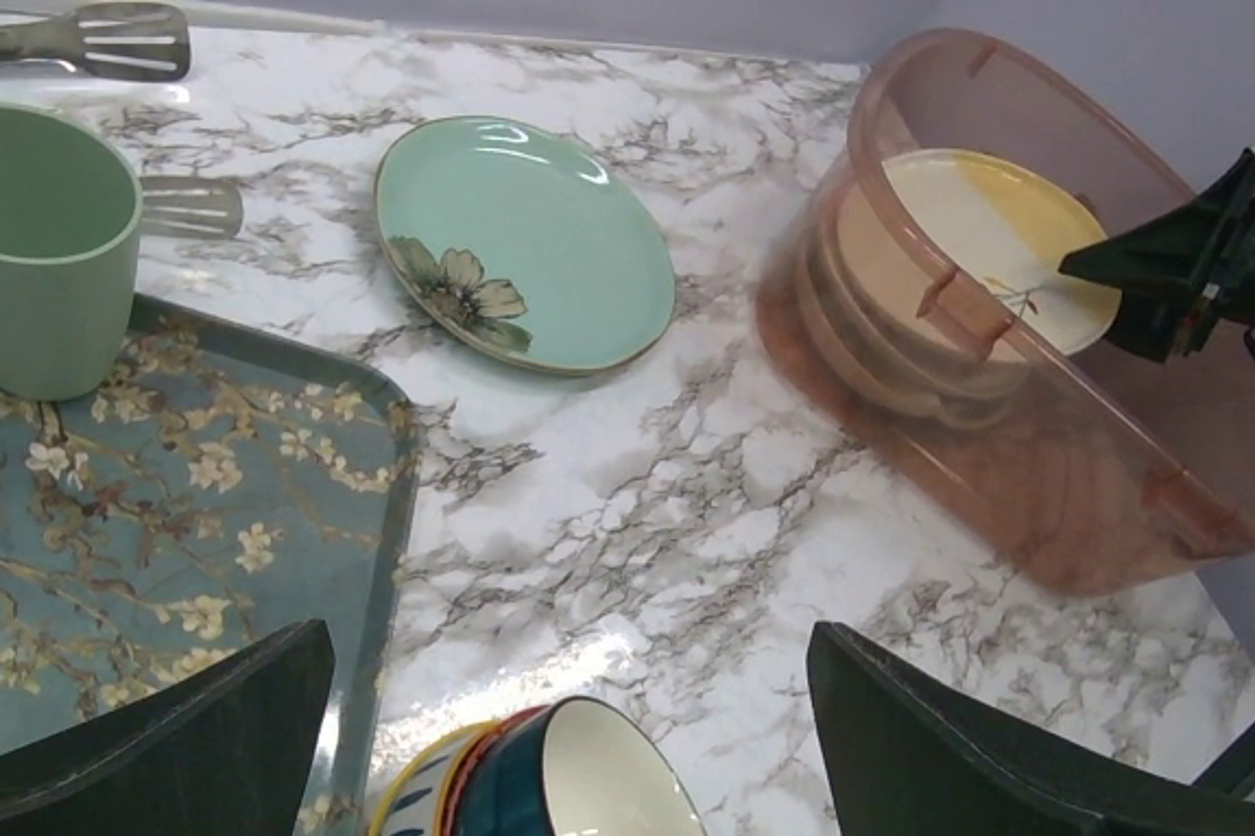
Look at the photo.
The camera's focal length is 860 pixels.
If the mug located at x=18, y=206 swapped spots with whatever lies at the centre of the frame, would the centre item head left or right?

Left

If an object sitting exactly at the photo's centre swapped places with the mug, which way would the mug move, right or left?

Right

